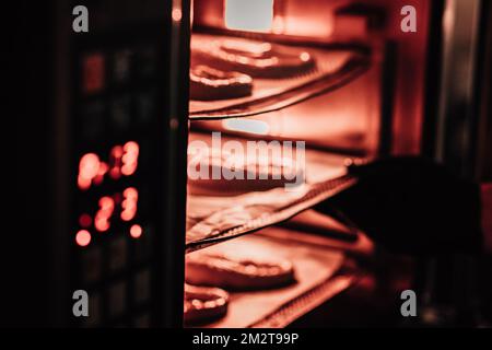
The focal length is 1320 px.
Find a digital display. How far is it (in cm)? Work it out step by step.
Pixel: (109, 195)
Edge pixels: (89, 244), (118, 144)
Size in pixels = sqrt((118 - 89)**2 + (244 - 144)**2) = 104 px
True size ~ 11.7 cm
Distance = focal length * true size / size in pixels = 1320 * 11.7 / 104 = 148.5 cm
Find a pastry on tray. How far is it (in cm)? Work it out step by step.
Pixel: (253, 57)
Edge pixels: (191, 50), (314, 65)
Size in pixels = sqrt((314 - 191)**2 + (65 - 50)**2) = 124 px
True size ~ 17.8 cm
Distance = focal length * true size / size in pixels = 1320 * 17.8 / 124 = 189.5 cm
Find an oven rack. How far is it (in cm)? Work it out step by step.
Pixel: (288, 86)
Edge pixels: (189, 115), (369, 60)
Size in pixels = sqrt((369 - 189)**2 + (115 - 60)**2) = 188 px
True size ~ 26.5 cm
Distance = focal length * true size / size in pixels = 1320 * 26.5 / 188 = 186.1 cm
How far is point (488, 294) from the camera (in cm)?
217.9
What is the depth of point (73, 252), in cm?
144.2
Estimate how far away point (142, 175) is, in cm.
152.4
